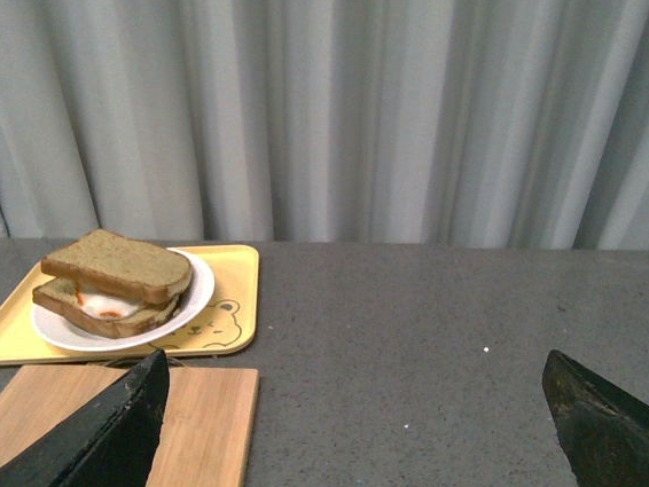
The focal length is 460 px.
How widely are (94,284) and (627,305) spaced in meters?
0.636

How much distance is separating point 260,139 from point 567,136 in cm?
43.4

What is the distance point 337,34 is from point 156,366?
0.577 m

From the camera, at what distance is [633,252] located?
2.297ft

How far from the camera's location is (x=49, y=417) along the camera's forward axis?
38.3 cm

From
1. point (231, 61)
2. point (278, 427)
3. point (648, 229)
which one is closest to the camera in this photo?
point (278, 427)

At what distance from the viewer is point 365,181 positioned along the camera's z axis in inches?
28.30

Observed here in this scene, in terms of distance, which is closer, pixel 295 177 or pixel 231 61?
pixel 231 61

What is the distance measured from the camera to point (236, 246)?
26.51 inches

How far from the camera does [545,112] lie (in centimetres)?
64.5

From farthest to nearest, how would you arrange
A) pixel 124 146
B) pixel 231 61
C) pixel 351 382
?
pixel 124 146 > pixel 231 61 > pixel 351 382

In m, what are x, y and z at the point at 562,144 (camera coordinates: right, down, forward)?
(0.340, -0.141, 0.666)

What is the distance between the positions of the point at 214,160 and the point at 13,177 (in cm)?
30.1

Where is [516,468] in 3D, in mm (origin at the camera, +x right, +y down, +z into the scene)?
(158, 186, 373)

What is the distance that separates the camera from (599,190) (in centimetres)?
70.2

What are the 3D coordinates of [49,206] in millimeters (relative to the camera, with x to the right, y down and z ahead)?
(-414, -55, 672)

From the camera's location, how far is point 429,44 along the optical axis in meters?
0.587

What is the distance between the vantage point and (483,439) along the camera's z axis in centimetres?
39.6

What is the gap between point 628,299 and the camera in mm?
592

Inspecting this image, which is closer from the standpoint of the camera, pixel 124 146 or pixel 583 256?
pixel 124 146

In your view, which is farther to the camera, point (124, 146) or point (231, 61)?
point (124, 146)

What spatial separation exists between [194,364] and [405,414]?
218 mm

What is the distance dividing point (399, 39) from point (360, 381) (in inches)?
17.16
